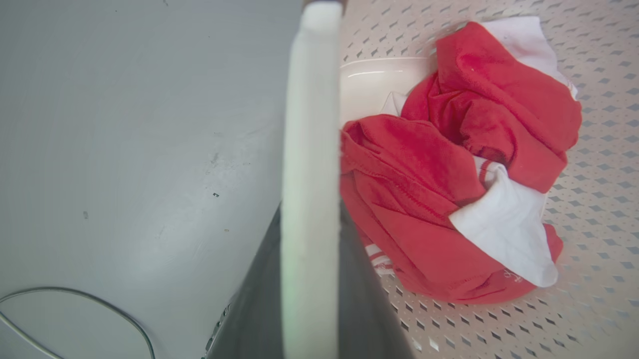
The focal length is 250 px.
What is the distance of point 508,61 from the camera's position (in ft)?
0.58

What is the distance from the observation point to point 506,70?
0.587ft
